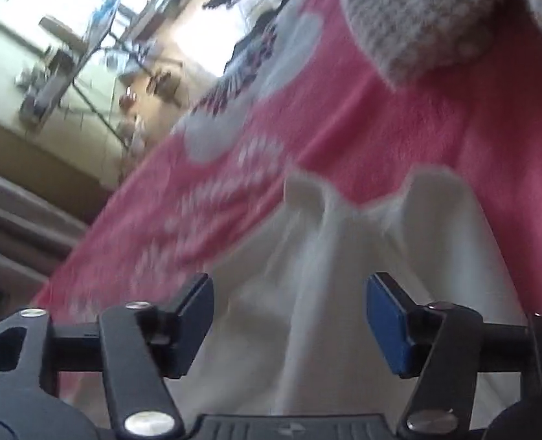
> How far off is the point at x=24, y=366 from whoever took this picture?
2.6 inches
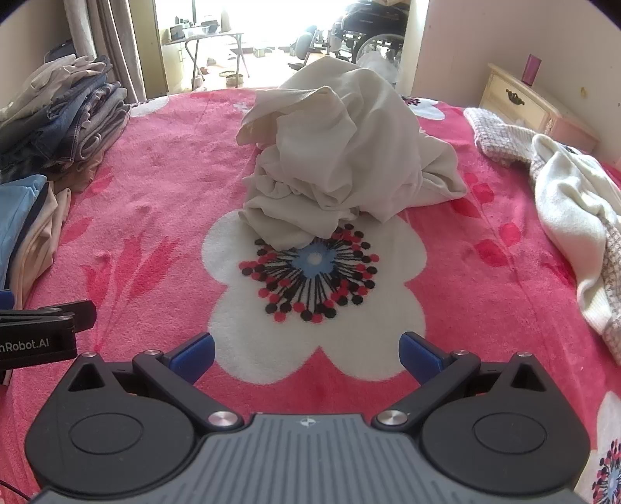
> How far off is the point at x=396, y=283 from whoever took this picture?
10.9 inches
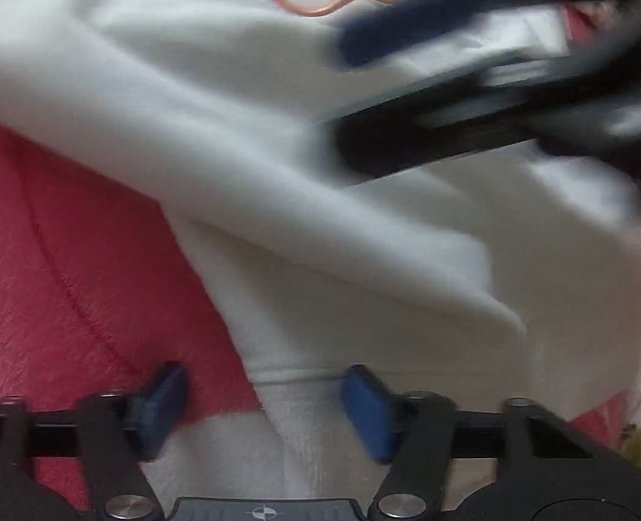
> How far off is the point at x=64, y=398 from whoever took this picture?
5.0 inches
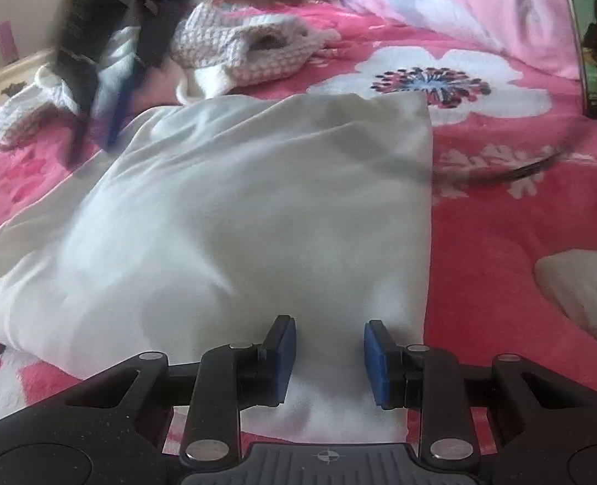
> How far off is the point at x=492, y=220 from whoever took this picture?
9.3 inches
